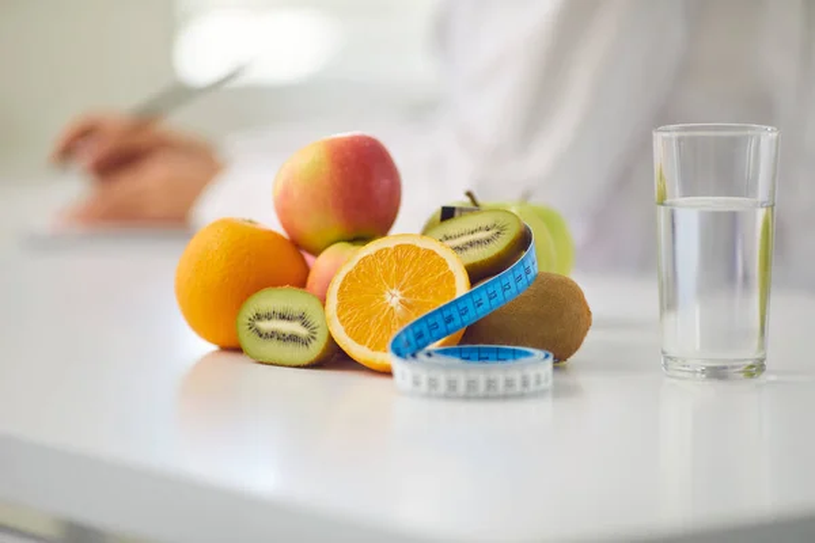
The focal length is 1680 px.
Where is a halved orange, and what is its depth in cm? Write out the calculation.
Location: (390, 293)
Edges: (334, 338), (451, 249)
Size in the image = √((451 − 334)² + (338 − 249)²) = 147 px
Actual size ≈ 7.6 cm
Depth = focal length × actual size / size in the image = 1680 × 7.6 / 147 = 86.9 cm
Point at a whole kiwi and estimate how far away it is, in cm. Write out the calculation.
Location: (538, 319)
Edges: (459, 342), (588, 307)
Size in the image = √((588 − 459)² + (342 − 307)²) = 134 px
Actual size ≈ 6.9 cm
Depth = focal length × actual size / size in the image = 1680 × 6.9 / 134 = 86.5 cm
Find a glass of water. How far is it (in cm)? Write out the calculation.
Location: (713, 246)
Edges: (713, 376), (716, 124)
Size in the image = √((716 − 713)² + (376 − 124)²) = 252 px
Actual size ≈ 12.4 cm
Depth = focal length × actual size / size in the image = 1680 × 12.4 / 252 = 82.7 cm
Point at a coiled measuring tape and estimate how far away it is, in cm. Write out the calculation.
Location: (472, 357)
Edges: (398, 388), (537, 274)
Size in the image = √((537 − 398)² + (388 − 274)²) = 180 px
Actual size ≈ 9.0 cm
Depth = focal length × actual size / size in the image = 1680 × 9.0 / 180 = 84.0 cm
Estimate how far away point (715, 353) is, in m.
0.844
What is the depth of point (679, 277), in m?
0.837
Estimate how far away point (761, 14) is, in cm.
120.7
